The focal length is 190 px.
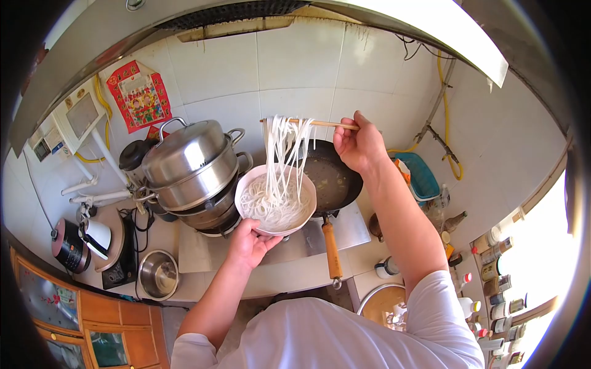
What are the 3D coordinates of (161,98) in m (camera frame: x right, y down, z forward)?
(-0.492, -0.357, 0.527)

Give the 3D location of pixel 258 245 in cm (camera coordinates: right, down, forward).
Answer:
(-7.6, 12.8, 43.5)

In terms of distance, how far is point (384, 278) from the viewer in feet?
2.239

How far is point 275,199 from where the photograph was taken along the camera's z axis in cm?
46.1

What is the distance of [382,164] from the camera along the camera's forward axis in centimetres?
30.1

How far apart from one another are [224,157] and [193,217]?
0.762ft

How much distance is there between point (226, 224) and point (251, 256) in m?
0.310

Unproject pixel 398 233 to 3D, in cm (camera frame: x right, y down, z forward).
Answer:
(19.0, 7.4, 28.8)

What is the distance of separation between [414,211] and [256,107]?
64.2cm

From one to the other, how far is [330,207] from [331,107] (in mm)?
422

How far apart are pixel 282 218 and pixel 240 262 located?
0.484 ft

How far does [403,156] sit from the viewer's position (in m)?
0.953

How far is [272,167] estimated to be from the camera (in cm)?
41.2

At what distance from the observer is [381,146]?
30.4 centimetres

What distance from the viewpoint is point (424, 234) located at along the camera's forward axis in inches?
10.41

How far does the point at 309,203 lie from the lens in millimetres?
480

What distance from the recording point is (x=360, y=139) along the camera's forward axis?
1.063ft
